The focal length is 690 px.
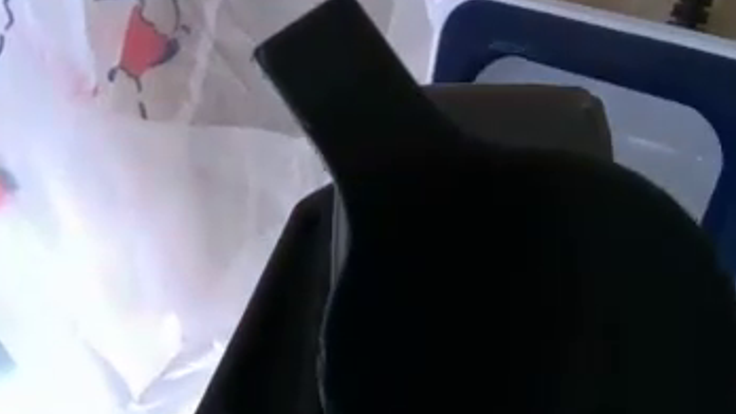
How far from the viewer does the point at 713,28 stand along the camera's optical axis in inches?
7.59

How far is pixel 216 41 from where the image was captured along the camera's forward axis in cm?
30.6

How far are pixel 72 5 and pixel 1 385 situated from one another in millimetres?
2153

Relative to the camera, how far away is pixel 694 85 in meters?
0.131

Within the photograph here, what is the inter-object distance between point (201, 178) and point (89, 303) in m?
0.068

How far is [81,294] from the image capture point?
271 mm

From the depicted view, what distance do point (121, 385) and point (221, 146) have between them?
105 millimetres

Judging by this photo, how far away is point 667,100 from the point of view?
5.29 inches

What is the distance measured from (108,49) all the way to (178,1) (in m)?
0.038

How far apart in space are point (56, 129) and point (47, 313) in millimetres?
76

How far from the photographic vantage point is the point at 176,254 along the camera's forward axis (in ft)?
0.922

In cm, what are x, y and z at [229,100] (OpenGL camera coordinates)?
(-5.9, 4.5, -30.1)

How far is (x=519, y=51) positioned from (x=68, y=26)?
0.209 m

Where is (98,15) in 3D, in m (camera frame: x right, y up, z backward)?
(-0.112, 0.080, -0.296)

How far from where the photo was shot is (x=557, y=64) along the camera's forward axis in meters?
0.146

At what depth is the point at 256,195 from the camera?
0.924ft

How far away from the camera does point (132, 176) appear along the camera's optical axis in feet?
0.977

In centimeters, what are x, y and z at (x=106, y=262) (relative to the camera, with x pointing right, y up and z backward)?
(-10.4, -2.3, -27.8)
